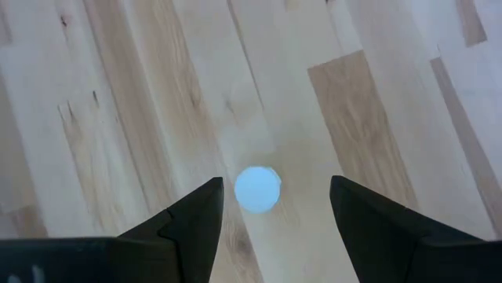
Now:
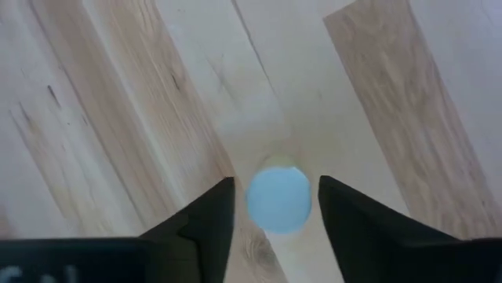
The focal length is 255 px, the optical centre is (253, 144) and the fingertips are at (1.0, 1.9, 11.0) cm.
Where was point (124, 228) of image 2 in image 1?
[132, 212]
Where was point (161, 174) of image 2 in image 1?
[170, 170]
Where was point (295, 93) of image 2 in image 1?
[281, 120]
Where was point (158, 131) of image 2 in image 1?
[173, 136]
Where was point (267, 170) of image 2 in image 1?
[250, 169]
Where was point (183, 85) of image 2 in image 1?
[198, 104]
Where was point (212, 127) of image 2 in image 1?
[215, 138]
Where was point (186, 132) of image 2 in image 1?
[195, 139]
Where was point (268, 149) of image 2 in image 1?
[256, 159]
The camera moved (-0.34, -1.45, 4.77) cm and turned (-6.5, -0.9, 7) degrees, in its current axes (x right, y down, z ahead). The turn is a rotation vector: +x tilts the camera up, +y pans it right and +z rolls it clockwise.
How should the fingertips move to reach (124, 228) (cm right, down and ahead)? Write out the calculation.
Match in image 1: (132, 212)
Lens distortion: small
With the camera's turn undone = (132, 212) rotated by (6.5, 0.9, -7) degrees = (147, 195)
Parallax in y = 195 - 228 = -33 px
Pixels from centre = 195 - 144 = 51 px
Depth = (focal length * move down - pixels from centre * move ahead) / parallax = (255 * (-1.45) - 51 * 4.77) / (-33) = (-369.75 - 243.27) / (-33) = -613.02 / (-33) = 18.6 cm
Right of the camera = (x - centre x) * depth / focal length = (124 - 253) * 18.6 / 255 = -9.4 cm
Down from the camera = (y - centre y) * depth / focal length = (228 - 144) * 18.6 / 255 = 6.1 cm
From the fingertips = (right, down, depth) - fingertips = (-9.4, 6.1, 18.6) - (1.0, 1.9, 11.0) = (-10.4, 4.2, 7.6) cm
Would the fingertips close on that exact spot? no
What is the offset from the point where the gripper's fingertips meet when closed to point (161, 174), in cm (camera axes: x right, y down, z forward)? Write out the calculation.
Match in image 1: (170, 170)
Lens distortion: small
With the camera's turn undone = (170, 170) rotated by (6.5, 0.9, -7) degrees = (177, 151)
Parallax in y = 151 - 174 = -23 px
Pixels from centre = 151 - 144 = 7 px
Depth = (focal length * move down - pixels from centre * move ahead) / parallax = (255 * (-1.45) - 7 * 4.77) / (-23) = (-369.75 - 33.39) / (-23) = -403.14 / (-23) = 17.5 cm
Right of the camera = (x - centre x) * depth / focal length = (161 - 253) * 17.5 / 255 = -6.3 cm
Down from the camera = (y - centre y) * depth / focal length = (174 - 144) * 17.5 / 255 = 2.1 cm
From the fingertips = (right, down, depth) - fingertips = (-6.3, 2.1, 17.5) - (1.0, 1.9, 11.0) = (-7.3, 0.2, 6.5) cm
Would the fingertips close on that exact spot? no
